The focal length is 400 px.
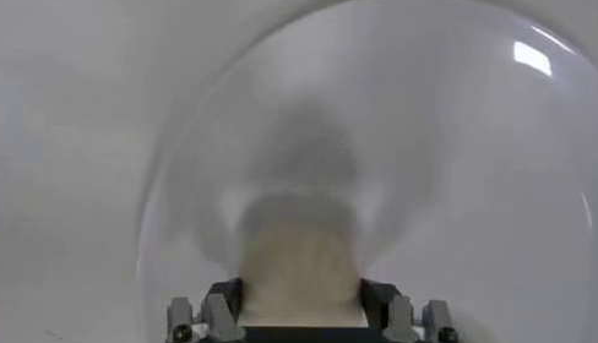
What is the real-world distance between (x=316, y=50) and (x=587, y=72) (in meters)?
0.17

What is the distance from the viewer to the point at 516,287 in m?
0.26

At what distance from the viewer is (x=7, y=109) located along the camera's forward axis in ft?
0.75

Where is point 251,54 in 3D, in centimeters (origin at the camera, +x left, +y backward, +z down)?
(2.7, -22.7, -6.5)

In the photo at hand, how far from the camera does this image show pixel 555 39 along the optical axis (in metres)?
0.25

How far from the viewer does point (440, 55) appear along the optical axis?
24.7 centimetres

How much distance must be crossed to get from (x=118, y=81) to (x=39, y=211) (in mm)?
90

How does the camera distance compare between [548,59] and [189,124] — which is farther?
[548,59]

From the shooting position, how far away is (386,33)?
0.785 ft

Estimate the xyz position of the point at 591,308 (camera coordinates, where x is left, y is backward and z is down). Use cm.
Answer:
(-19.1, -26.3, 8.9)

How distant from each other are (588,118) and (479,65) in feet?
0.25

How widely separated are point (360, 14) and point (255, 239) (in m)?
0.14

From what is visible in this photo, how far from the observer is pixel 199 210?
23.0 centimetres

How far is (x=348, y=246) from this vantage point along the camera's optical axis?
248 mm

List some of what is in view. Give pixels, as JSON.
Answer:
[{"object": "bun", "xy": [300, 255]}]

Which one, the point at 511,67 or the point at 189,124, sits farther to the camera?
the point at 511,67

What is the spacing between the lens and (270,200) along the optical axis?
24.1cm
